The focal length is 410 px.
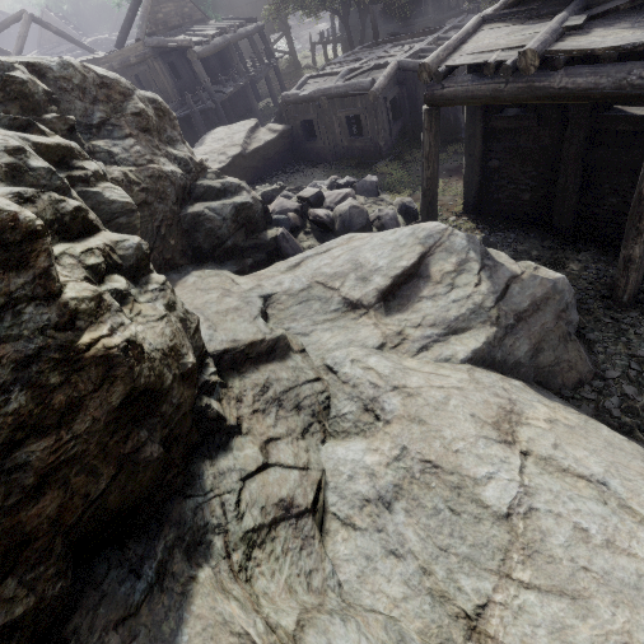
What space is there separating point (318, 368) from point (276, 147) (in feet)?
46.1

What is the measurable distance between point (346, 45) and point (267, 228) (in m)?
35.3

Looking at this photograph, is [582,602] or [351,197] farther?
[351,197]

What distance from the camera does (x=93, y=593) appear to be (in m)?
3.28

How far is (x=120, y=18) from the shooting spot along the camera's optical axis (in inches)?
2001

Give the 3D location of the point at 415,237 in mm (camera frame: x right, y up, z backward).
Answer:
(1915, 1754, -8146)

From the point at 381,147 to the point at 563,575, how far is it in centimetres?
1534

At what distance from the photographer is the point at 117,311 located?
3212mm

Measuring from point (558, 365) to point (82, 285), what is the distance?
24.1 feet

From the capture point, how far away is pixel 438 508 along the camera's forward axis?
4485mm

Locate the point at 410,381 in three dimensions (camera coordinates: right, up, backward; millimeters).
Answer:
(1245, -802, -5762)

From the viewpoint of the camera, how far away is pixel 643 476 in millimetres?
4824

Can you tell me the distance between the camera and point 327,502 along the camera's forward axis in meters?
4.84

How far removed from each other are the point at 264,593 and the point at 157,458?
153 centimetres

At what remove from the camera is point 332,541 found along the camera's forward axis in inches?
177

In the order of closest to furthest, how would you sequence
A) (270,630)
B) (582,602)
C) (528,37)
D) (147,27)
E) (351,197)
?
(270,630), (582,602), (528,37), (351,197), (147,27)

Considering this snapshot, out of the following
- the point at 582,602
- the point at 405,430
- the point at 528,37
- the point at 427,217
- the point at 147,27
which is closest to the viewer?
the point at 582,602

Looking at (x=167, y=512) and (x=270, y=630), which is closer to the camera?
(x=270, y=630)

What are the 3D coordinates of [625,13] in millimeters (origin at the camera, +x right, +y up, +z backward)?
(5472, 5570, -6782)

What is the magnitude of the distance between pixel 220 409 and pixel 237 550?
1.51m

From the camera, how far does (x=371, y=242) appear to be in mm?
8614

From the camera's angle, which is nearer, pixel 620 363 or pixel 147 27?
pixel 620 363

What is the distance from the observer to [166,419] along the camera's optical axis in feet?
12.5
